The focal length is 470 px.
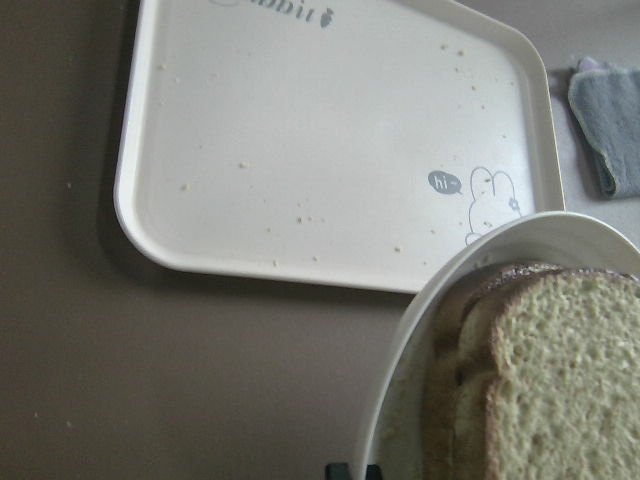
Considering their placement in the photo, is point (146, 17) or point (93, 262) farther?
point (146, 17)

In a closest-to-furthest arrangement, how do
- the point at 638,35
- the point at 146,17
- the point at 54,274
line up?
the point at 54,274
the point at 146,17
the point at 638,35

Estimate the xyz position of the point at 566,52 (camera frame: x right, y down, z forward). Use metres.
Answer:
(0.225, -0.175, 0.425)

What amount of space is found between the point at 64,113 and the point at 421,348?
197 mm

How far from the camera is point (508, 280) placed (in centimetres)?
16.2

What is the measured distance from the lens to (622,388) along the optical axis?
0.154m

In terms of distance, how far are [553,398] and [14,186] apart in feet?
0.758

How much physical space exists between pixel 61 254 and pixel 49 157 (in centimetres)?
4.7

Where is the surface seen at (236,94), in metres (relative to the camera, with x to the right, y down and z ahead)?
(-0.048, -0.085, 0.265)

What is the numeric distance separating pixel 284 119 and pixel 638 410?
0.218 metres

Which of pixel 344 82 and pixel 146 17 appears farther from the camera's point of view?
pixel 344 82

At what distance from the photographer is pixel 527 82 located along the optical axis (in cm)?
38.5

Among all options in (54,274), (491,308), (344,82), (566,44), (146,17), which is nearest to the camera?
(491,308)

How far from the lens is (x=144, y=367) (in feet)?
0.697

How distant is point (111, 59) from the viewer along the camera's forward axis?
0.240 m

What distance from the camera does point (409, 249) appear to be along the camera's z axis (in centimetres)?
29.1

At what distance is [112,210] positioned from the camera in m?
0.223

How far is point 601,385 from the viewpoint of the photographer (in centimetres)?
15.2

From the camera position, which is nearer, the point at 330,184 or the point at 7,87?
the point at 7,87

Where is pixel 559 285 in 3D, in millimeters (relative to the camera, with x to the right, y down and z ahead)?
(81, 14, 157)

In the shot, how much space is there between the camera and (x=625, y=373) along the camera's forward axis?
156 millimetres

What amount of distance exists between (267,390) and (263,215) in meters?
0.092

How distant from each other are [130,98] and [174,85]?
30 millimetres
